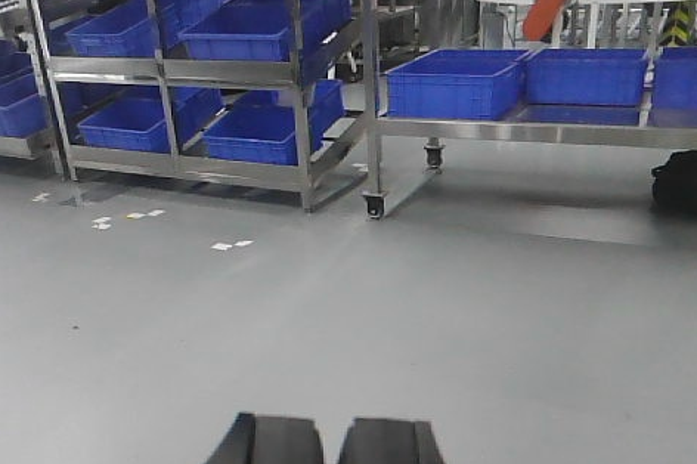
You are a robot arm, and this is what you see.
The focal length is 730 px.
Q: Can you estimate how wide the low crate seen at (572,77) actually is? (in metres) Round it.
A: 0.2
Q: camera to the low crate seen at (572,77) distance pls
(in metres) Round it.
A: 2.6
